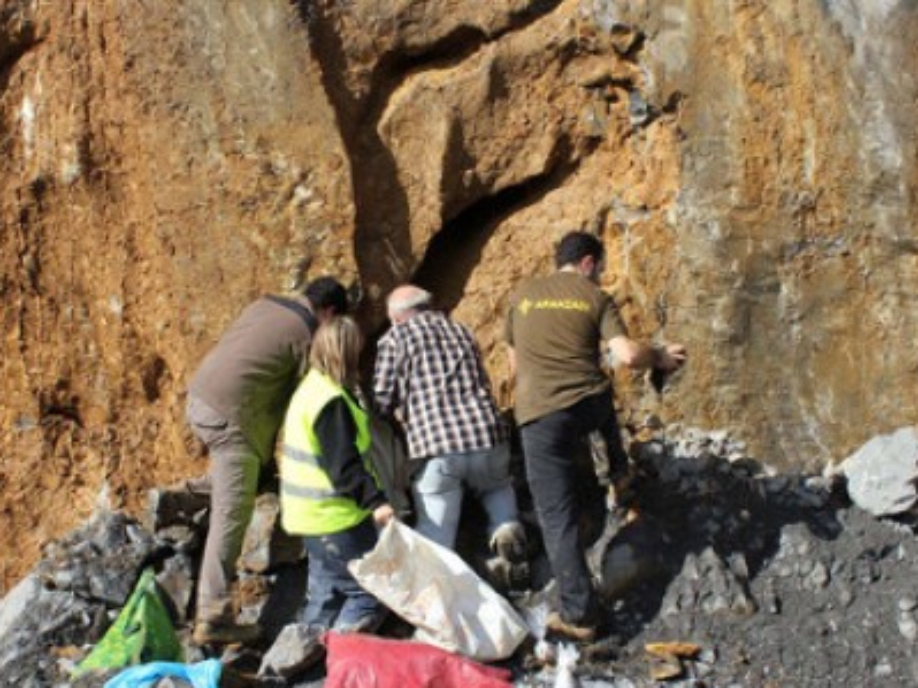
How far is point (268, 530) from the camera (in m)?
6.434
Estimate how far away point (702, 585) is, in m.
5.836
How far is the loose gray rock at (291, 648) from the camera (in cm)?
562.9
